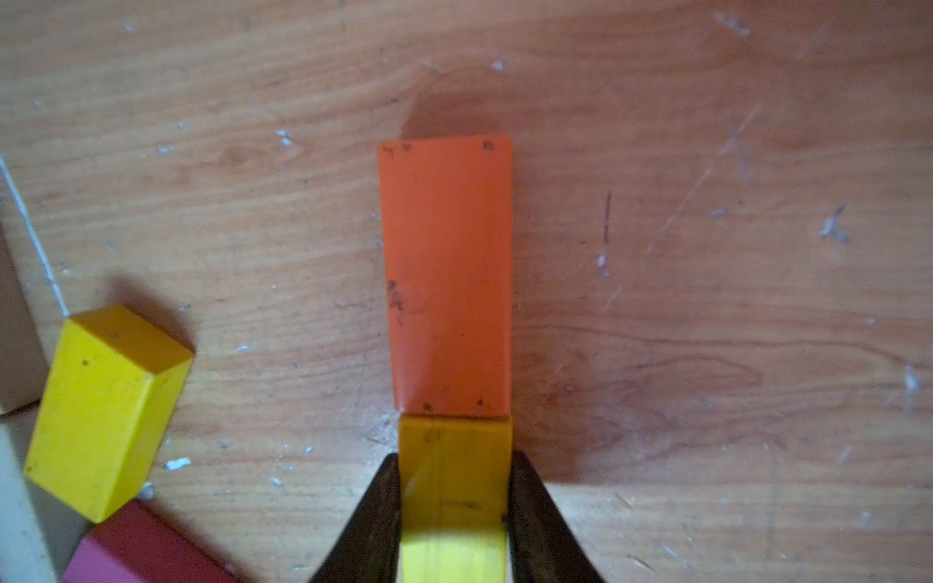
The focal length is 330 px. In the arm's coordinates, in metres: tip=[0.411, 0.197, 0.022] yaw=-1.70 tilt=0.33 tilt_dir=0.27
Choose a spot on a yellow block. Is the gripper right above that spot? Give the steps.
Yellow block: at (455, 504)
Where the gripper would land: (458, 470)
Offset right in the picture ≈ 0.001 m
Offset up in the picture ≈ 0.001 m
Picture right, in the arm's axes = (cos(yaw), sin(yaw)) = (cos(-1.70), sin(-1.70)) = (-0.129, -0.992)
Picture up, in the arm's axes = (-sin(yaw), cos(yaw)) = (0.992, -0.129)
Move = offset right × picture right + offset up × picture up = 0.001 × (-0.129, -0.992) + 0.001 × (0.992, -0.129) = (0.001, -0.001) m
New position = tip + move = (0.411, 0.197) + (0.001, -0.001) = (0.412, 0.196) m
Distance to move = √(0.001² + (-0.001)²) = 0.001 m
Lined up (within 0.02 m)? 0.001 < 0.02, so yes
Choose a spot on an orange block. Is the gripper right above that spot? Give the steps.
Orange block: at (446, 272)
Where the gripper would land: (458, 470)
Offset right in the picture ≈ -0.001 m
Offset up in the picture ≈ 0.056 m
Picture right, in the arm's axes = (cos(yaw), sin(yaw)) = (cos(-1.70), sin(-1.70)) = (-0.129, -0.992)
Picture up, in the arm's axes = (-sin(yaw), cos(yaw)) = (0.992, -0.129)
Move = offset right × picture right + offset up × picture up = -0.001 × (-0.129, -0.992) + 0.056 × (0.992, -0.129) = (0.056, -0.006) m
New position = tip + move = (0.411, 0.197) + (0.056, -0.006) = (0.467, 0.191) m
Distance to move = √(0.056² + (-0.006)²) = 0.056 m
Lined up (within 0.02 m)? 0.056 ≥ 0.02, so no
